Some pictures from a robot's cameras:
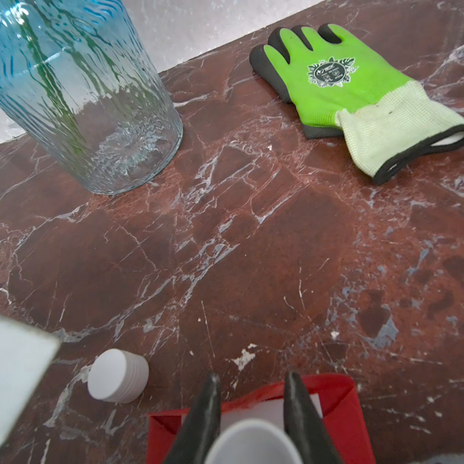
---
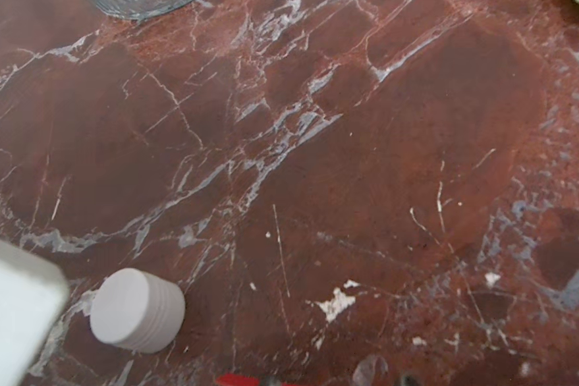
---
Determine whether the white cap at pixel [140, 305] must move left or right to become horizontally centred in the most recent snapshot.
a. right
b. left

a.

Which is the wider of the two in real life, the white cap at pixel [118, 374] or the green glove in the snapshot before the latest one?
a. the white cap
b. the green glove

b.

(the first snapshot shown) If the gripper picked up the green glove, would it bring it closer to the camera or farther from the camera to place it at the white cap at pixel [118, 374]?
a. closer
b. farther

a.

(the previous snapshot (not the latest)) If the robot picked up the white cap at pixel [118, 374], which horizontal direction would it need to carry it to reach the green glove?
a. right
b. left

a.

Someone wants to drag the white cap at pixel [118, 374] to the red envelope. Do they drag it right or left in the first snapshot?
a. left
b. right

b.

